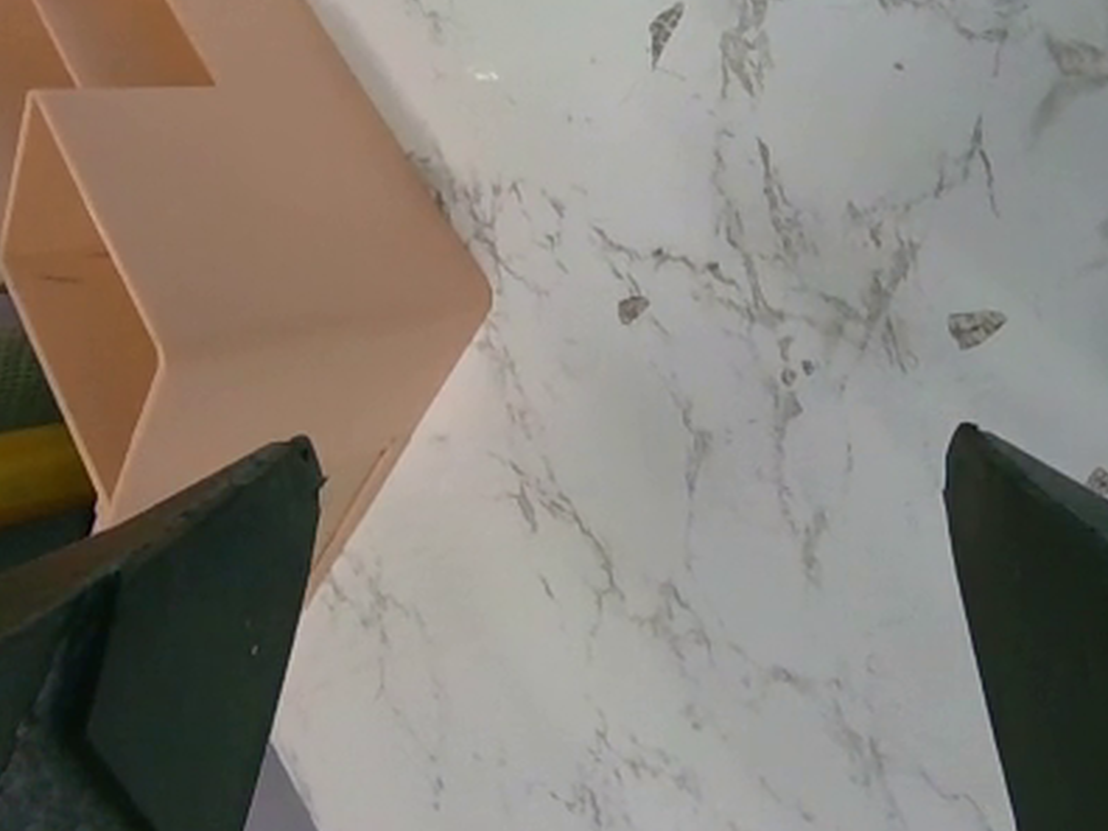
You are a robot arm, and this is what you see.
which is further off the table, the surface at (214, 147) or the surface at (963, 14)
the surface at (214, 147)
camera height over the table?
0.178 metres
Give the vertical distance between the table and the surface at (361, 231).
0.027 metres
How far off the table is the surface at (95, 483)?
0.090 metres
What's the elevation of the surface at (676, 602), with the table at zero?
0.000 metres
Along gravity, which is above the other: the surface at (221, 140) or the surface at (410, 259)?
the surface at (221, 140)
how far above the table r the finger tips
0.078 metres
